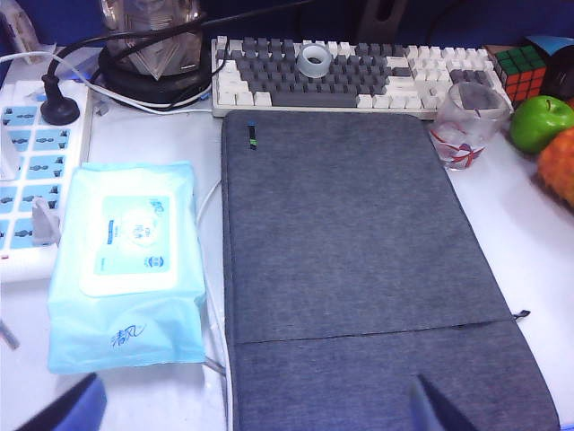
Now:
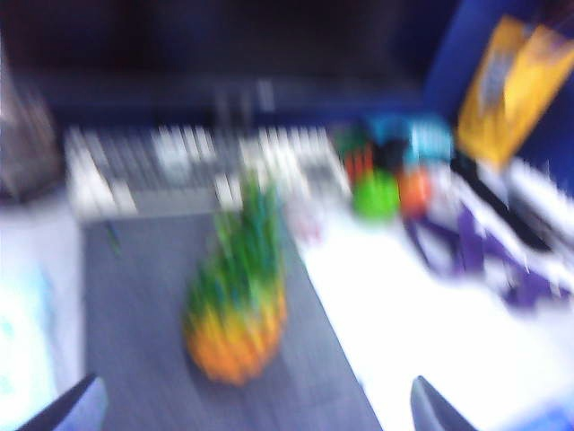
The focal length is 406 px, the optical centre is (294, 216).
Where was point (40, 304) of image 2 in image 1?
[186, 194]
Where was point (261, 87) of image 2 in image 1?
out of view
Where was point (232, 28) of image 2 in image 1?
out of view
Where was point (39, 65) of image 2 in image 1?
out of view
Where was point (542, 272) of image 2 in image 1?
out of view
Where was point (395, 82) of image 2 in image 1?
out of view
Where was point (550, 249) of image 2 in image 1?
out of view
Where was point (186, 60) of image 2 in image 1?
out of view
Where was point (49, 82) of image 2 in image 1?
out of view
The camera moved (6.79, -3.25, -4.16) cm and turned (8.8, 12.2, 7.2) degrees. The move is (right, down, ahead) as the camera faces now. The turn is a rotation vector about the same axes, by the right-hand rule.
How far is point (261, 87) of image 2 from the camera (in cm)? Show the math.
Same point in image 1: out of view, so can't triangulate
Estimated depth: about 58.6 cm
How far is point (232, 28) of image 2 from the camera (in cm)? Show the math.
Same point in image 1: out of view, so can't triangulate
Estimated depth: about 51.2 cm
